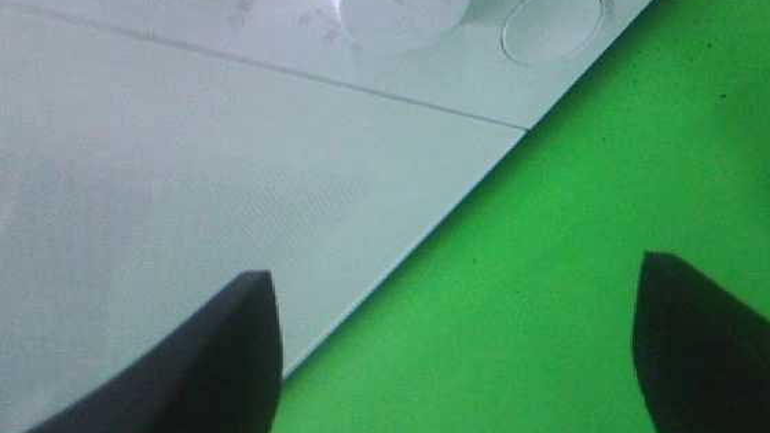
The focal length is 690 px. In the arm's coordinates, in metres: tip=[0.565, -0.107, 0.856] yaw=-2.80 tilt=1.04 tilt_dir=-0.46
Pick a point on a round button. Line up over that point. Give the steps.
Round button: pixel (553, 22)
Spot straight below the gripper: (754, 329)
Offset right in the picture ≈ -0.035 m
Offset up in the picture ≈ 0.096 m
Picture right, in the arm's axes = (cos(yaw), sin(yaw)) = (cos(-2.80), sin(-2.80)) = (-0.942, -0.335)
Picture up, in the arm's axes = (-sin(yaw), cos(yaw)) = (0.335, -0.942)
Move = offset right × picture right + offset up × picture up = -0.035 × (-0.942, -0.335) + 0.096 × (0.335, -0.942) = (0.065, -0.079) m
Target = tip + move = (0.565, -0.107) + (0.065, -0.079) = (0.630, -0.186) m
Length of the move = √(0.065² + (-0.079)²) = 0.102 m
Lined up before the move (within 0.02 m)? 0.102 ≥ 0.02, so no
